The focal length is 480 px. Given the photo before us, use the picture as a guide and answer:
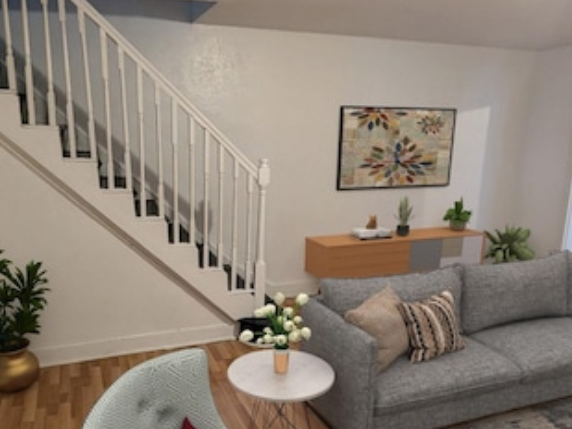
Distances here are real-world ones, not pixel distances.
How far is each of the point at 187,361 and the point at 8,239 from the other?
6.79 ft

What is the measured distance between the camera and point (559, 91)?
17.7 ft

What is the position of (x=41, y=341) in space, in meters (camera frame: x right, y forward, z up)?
(-1.73, 3.11, -0.90)

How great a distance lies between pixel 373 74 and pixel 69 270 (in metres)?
3.39

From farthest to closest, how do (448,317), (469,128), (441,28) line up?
(469,128)
(441,28)
(448,317)

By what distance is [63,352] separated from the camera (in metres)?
3.16

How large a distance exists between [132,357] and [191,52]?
2565 mm

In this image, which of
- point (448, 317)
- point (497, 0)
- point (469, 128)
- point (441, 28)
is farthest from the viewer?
point (469, 128)

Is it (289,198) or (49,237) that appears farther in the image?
(289,198)

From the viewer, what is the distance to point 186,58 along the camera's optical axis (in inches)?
161

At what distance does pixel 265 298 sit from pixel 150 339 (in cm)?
102

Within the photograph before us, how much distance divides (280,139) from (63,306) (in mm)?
2451

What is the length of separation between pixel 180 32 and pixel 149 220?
1.73m

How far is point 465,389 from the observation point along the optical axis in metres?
2.45

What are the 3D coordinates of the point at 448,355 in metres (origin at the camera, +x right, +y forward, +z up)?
(0.86, 2.63, -0.78)

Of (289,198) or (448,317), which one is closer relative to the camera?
(448,317)

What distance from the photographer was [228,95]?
14.0ft

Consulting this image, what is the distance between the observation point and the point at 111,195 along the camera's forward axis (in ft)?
10.3

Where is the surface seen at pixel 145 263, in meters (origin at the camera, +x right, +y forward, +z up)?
(-1.04, 3.33, -0.37)

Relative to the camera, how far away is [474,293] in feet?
9.74

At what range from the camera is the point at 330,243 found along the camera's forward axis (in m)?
4.56

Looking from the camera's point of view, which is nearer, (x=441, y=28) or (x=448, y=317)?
(x=448, y=317)

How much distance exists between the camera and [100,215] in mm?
3167
